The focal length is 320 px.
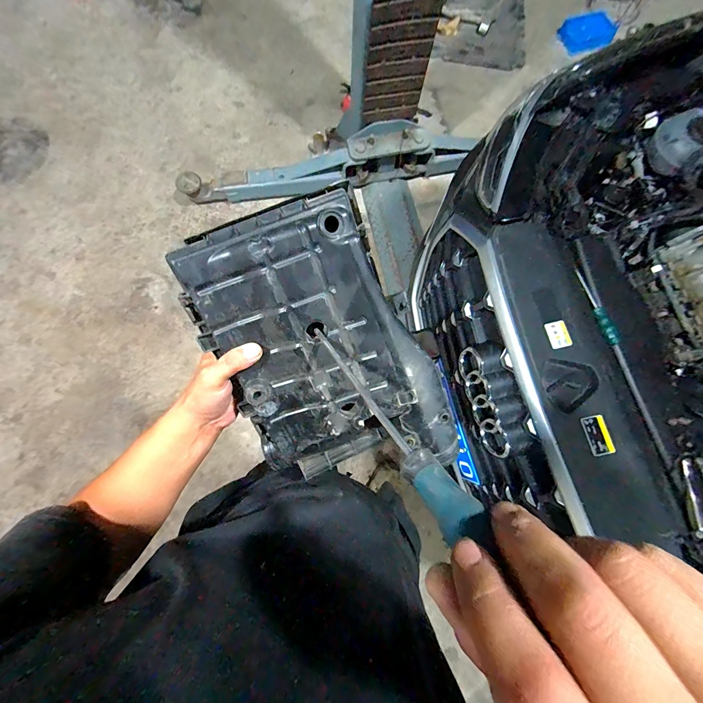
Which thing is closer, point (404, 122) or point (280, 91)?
point (404, 122)

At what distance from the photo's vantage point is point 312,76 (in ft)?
6.44

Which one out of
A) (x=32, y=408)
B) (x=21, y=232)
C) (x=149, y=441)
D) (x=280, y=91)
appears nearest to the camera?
(x=149, y=441)

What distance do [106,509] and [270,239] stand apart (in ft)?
1.11

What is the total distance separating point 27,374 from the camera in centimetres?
149.2

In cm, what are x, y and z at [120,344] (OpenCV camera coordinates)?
(-112.5, -3.2, 153.9)

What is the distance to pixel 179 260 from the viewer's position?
0.965 ft

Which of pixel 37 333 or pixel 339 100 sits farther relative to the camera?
pixel 339 100

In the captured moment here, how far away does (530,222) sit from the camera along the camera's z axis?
2.622 ft

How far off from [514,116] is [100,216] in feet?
6.52

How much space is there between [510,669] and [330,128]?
230.2 cm

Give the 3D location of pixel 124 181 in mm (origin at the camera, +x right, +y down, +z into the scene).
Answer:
(-1294, -966, 1803)

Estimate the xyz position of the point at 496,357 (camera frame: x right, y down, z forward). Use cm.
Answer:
(35.9, 1.4, 78.2)

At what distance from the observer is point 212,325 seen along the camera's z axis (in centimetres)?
32.4

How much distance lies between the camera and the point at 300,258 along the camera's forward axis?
0.982ft

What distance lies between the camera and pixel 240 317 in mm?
324

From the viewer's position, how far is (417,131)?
5.162ft

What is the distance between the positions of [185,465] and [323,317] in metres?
0.24

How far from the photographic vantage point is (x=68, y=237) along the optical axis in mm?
1697

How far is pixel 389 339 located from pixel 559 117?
0.94 meters

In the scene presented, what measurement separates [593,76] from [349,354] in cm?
106.1

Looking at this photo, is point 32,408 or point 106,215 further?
point 106,215

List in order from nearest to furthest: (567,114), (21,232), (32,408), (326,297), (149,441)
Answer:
(326,297)
(149,441)
(567,114)
(32,408)
(21,232)
